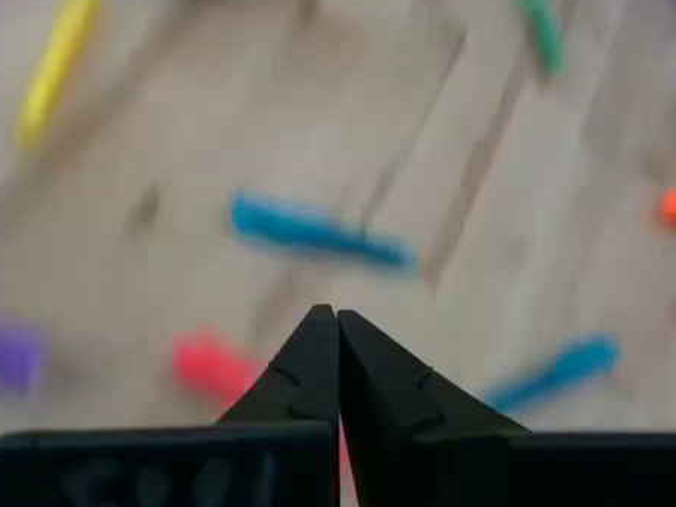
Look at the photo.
the pink-red marker at [206, 371] from fingertips, gripper axes (cm): left by 4.2 / down by 4.6 / forward by 5.0
